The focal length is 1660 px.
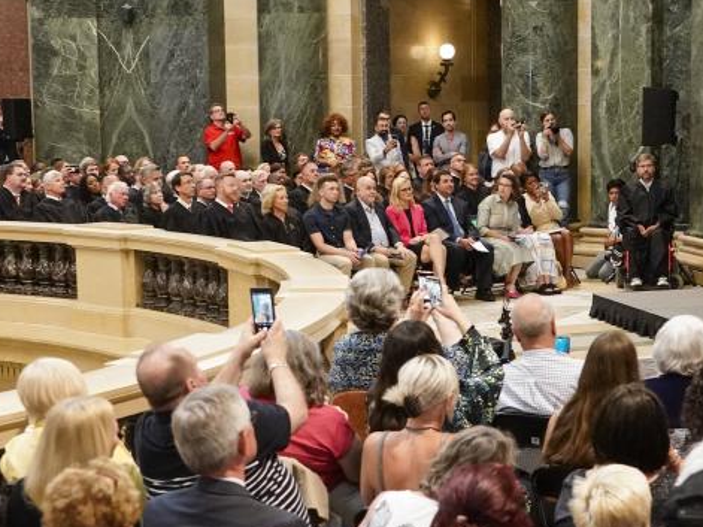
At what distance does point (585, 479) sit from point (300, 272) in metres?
6.79

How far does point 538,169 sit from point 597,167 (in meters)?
0.74

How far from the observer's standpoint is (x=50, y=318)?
14450mm

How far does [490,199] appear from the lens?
16.2 meters

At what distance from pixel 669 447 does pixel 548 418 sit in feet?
5.32

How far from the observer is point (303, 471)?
5.73 meters

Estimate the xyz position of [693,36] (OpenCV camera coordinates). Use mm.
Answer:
(3218, -2135, 15599)

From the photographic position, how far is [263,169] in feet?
52.3

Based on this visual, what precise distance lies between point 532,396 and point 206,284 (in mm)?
6385

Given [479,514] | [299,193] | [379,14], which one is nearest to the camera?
[479,514]

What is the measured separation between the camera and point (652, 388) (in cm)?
629

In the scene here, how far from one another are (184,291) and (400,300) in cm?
604

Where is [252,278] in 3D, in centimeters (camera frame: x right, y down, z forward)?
(-70, 11, 1174)

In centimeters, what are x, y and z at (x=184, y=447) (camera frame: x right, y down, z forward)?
(-45, 50, 447)

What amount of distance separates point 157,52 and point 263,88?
183 centimetres

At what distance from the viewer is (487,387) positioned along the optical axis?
6771 mm

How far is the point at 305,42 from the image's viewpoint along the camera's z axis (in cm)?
2139

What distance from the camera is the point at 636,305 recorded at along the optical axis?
13183mm

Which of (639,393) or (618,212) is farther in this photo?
(618,212)

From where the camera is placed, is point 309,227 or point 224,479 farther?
point 309,227

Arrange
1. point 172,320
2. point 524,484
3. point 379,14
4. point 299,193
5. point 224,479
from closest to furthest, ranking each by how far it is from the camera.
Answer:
1. point 224,479
2. point 524,484
3. point 172,320
4. point 299,193
5. point 379,14

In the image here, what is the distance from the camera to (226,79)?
839 inches

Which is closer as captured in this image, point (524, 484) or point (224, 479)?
point (224, 479)
